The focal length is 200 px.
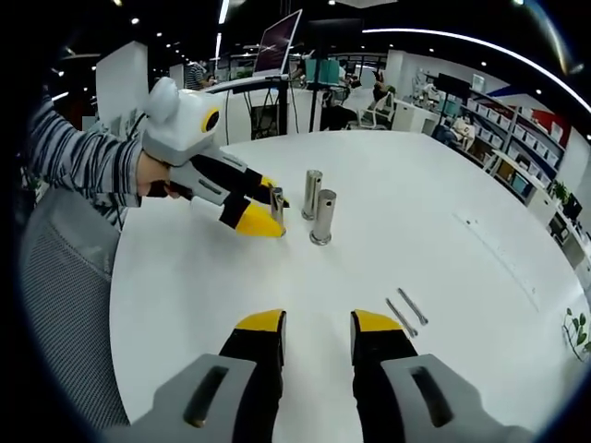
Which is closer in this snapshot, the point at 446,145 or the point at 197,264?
the point at 197,264

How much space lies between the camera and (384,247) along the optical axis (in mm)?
235

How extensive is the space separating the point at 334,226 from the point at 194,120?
0.674 ft

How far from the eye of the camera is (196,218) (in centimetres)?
25.2

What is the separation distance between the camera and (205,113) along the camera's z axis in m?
0.135

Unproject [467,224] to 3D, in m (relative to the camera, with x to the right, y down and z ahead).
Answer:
(0.311, -0.002, 0.286)

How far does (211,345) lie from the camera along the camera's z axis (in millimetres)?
135

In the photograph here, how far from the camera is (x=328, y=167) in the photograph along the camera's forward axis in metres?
0.382

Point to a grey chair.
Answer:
[64, 304]

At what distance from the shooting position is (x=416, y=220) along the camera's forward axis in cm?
28.1

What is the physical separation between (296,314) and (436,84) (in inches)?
163.36

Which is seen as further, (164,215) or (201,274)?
(164,215)

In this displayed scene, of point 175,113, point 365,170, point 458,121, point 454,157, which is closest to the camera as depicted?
point 175,113

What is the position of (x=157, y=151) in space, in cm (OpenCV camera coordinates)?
(-13.5, -6.7, 12.8)

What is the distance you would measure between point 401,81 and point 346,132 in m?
5.653

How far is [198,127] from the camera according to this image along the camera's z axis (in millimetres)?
138

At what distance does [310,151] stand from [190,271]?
1.189 ft

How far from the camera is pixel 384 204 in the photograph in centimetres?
30.4
